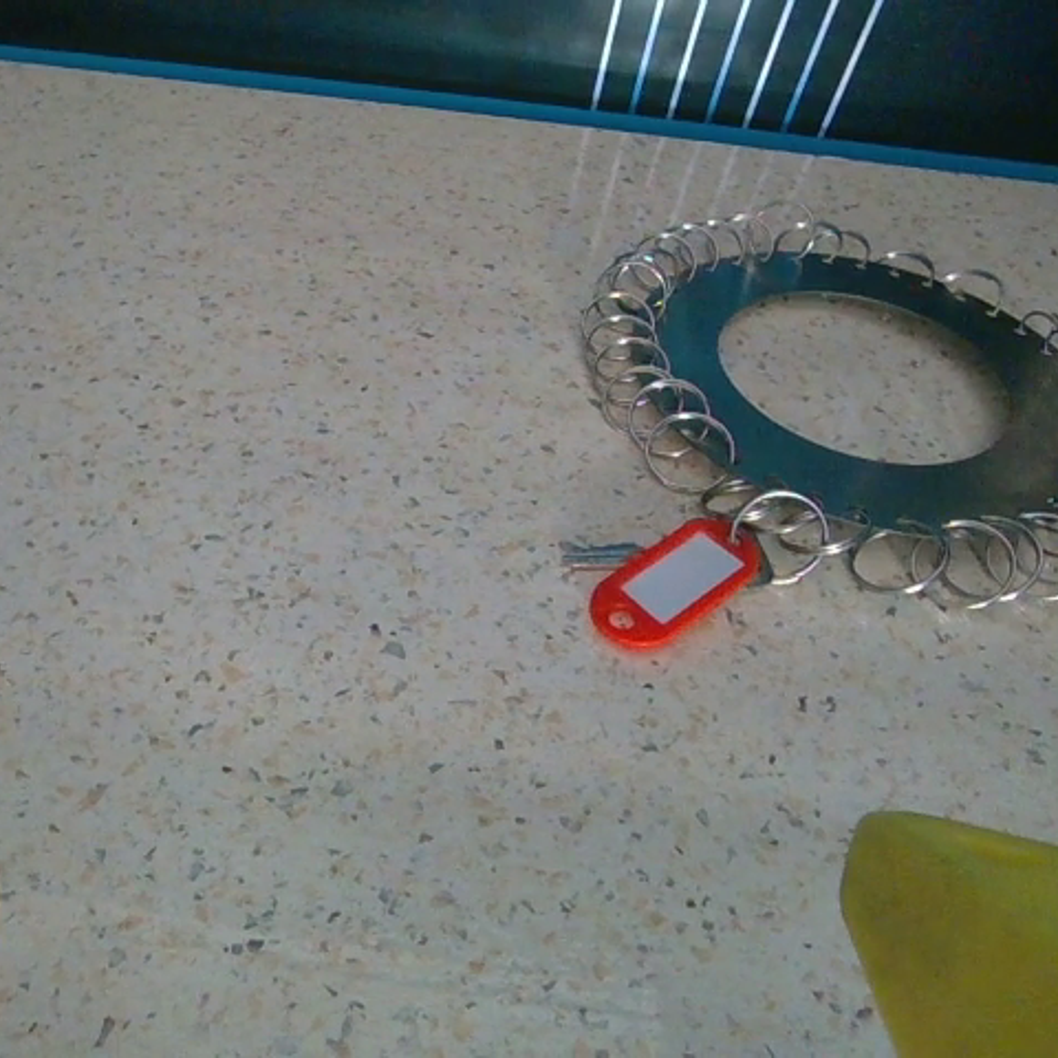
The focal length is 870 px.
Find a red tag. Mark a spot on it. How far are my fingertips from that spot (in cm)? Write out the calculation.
Where the fingertips would meet: pixel (415, 858), depth ≈ 9.3 cm
Red tag: pixel (675, 583), depth ≈ 21.1 cm
Forward = object depth − fingertip depth = 21.1 − 9.3 = 11.8 cm
Right of the fingertips ≈ 6.5 cm
Down from the fingertips ≈ -2.4 cm
Straight-line distance = √(forward² + right² + down²) = √(11.8² + 6.5² + (-2.4)²) = 13.7 cm
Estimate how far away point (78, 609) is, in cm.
19.8
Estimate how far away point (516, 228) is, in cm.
31.8
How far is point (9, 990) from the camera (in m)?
0.148
